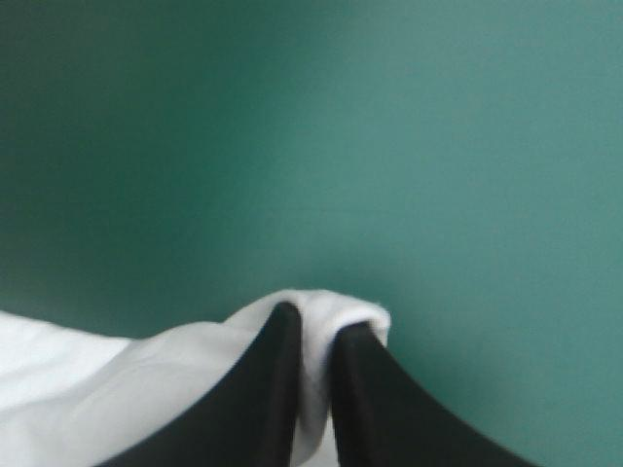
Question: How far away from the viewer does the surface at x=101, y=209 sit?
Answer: 19.8 cm.

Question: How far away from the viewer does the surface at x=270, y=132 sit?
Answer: 19.9 cm.

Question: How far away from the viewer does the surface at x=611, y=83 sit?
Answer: 19.0 cm.

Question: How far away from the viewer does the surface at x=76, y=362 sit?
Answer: 18.1 cm.

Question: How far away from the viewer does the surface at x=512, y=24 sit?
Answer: 19.9 cm.

